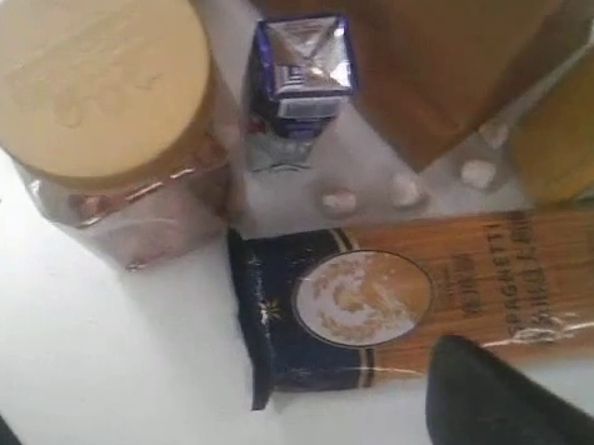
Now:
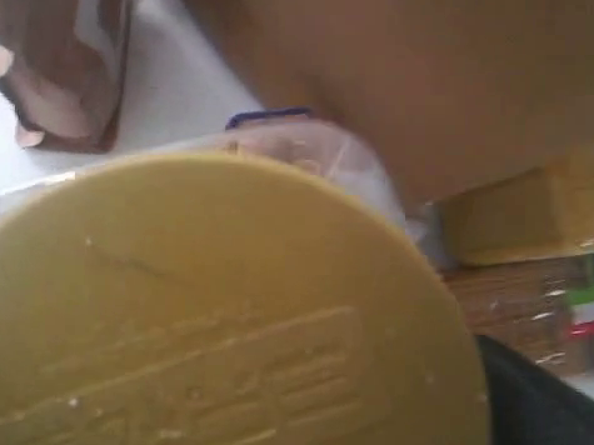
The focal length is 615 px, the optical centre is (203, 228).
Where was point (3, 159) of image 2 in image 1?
hidden
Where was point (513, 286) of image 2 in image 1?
out of view
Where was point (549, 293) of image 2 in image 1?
out of view
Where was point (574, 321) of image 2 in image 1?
out of view
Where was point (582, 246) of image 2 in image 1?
out of view
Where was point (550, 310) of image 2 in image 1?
out of view
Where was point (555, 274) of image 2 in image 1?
out of view
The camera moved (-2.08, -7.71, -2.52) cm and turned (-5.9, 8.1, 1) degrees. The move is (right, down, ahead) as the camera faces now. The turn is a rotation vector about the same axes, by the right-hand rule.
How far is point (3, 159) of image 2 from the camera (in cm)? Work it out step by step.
In image 1: hidden, so can't triangulate
Estimated depth: about 41.0 cm
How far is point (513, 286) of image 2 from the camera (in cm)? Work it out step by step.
In image 1: out of view, so can't triangulate
Estimated depth: about 39.2 cm
